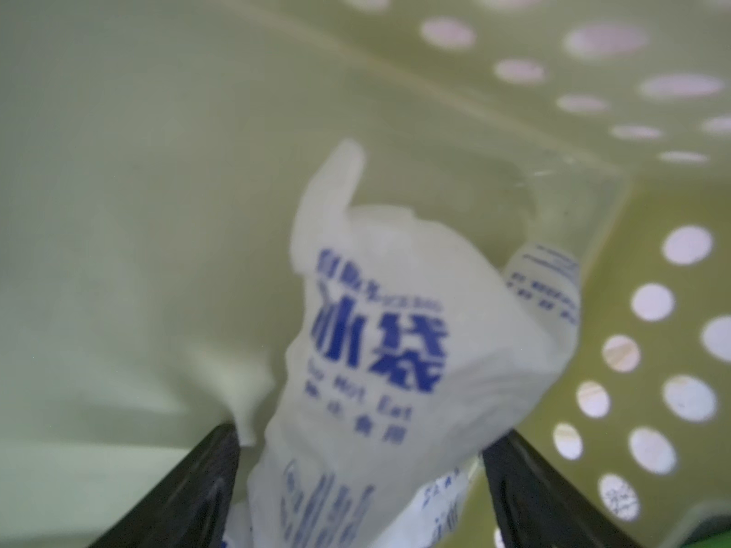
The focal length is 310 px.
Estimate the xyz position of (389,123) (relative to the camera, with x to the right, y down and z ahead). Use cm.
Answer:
(0.6, -3.3, 7.2)

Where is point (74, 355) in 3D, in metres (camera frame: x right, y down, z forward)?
(-0.072, 0.019, 0.076)

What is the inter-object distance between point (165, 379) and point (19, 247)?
42 mm

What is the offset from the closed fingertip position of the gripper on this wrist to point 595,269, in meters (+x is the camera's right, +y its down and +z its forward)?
(0.083, -0.050, 0.014)

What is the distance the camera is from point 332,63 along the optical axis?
6.5cm

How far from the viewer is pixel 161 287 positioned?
74 mm

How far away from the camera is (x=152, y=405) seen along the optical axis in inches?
3.35

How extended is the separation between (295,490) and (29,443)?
73 millimetres

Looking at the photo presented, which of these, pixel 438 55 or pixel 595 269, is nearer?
pixel 438 55

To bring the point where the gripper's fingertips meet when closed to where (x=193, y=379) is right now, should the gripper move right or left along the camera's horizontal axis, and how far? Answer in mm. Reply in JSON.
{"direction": "left", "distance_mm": 47}

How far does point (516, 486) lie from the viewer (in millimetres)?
82

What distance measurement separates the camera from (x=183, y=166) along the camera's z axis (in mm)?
66

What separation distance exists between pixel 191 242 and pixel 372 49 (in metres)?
0.058

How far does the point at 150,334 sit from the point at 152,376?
0.039 ft

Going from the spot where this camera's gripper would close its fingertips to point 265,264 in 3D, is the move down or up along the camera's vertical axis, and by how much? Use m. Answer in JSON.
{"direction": "up", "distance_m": 0.051}

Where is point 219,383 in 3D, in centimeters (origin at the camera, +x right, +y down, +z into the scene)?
(-4.2, 2.9, 8.8)

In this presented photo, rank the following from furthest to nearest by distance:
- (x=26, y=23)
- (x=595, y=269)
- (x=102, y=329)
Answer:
(x=595, y=269) > (x=102, y=329) > (x=26, y=23)

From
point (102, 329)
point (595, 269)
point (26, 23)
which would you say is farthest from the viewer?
point (595, 269)

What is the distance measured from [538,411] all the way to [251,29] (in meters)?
0.148

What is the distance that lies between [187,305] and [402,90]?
7.2 cm

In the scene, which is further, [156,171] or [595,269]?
[595,269]

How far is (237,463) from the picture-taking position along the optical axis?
96 mm

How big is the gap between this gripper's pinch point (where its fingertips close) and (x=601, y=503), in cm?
9.1

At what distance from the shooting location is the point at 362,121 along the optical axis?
0.071 metres

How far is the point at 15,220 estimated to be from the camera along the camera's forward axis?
6.3cm

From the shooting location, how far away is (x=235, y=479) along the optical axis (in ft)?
0.316

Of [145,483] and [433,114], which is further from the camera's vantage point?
[145,483]
